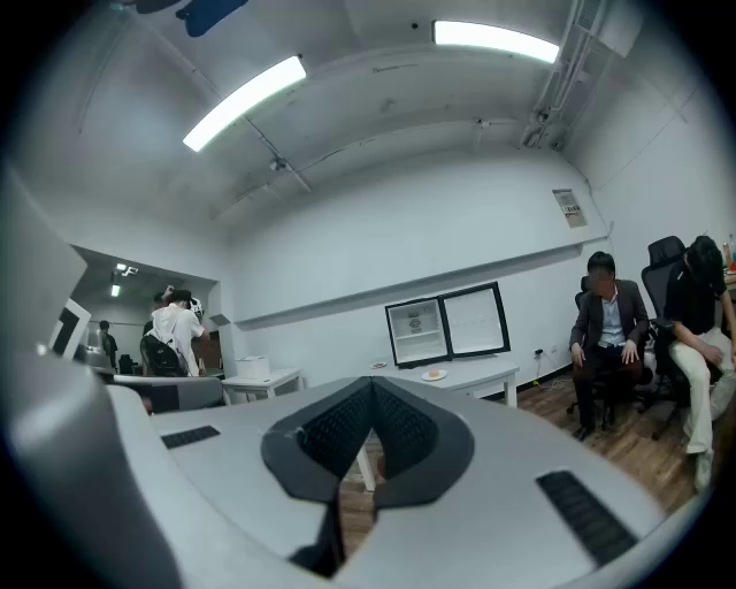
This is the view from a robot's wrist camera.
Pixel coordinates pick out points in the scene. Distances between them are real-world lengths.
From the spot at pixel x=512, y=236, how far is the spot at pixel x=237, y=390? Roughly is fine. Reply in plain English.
They're about 3.3 meters apart.
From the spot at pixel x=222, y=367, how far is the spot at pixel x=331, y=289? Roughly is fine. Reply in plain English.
They're about 2.3 meters apart.
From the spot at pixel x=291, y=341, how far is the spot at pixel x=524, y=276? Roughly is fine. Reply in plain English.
They're about 2.8 meters apart.
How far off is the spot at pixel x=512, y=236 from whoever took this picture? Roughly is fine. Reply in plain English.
1.5 meters from the camera.
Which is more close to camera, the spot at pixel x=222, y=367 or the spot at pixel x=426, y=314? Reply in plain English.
The spot at pixel x=426, y=314.
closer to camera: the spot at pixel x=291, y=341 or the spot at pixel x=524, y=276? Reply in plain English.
Should be the spot at pixel x=524, y=276.
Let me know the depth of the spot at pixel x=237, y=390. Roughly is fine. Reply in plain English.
I'd estimate 1.4 meters.
